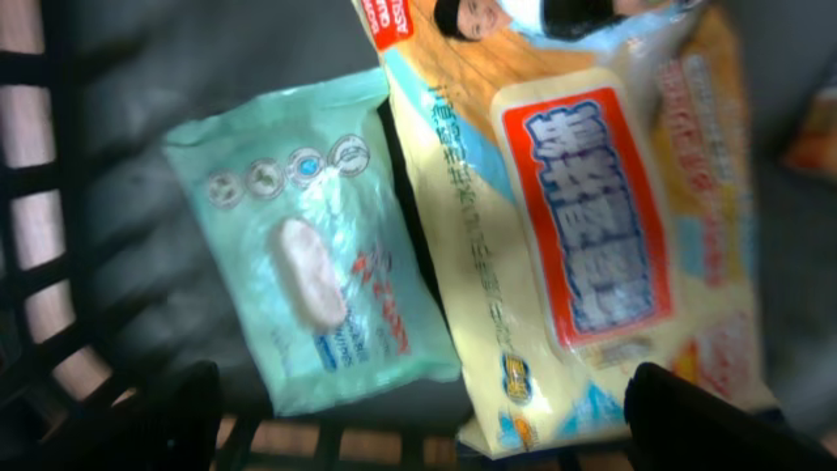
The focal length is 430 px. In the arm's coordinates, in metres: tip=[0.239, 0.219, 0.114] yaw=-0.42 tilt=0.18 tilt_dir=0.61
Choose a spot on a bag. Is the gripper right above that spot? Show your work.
Bag: pixel (280, 162)
Spot straight below the gripper: (403, 278)
Gap right in the image ≈ -0.041 m
Gap up in the image ≈ 0.041 m
Image right, in the arm's axes = (cos(yaw), sin(yaw)) = (cos(-0.42), sin(-0.42)) = (0.913, -0.408)
Image up, in the arm's axes = (-sin(yaw), cos(yaw)) = (0.408, 0.913)
Move = gap right × image right + gap up × image up = -0.041 × (0.913, -0.408) + 0.041 × (0.408, 0.913) = (-0.021, 0.054) m
Target = tip + move = (0.239, 0.219) + (-0.021, 0.054) = (0.218, 0.273) m
Distance to move = √((-0.021)² + 0.054²) = 0.058 m
Lined up (within 0.02 m)? 0.058 ≥ 0.02, so no
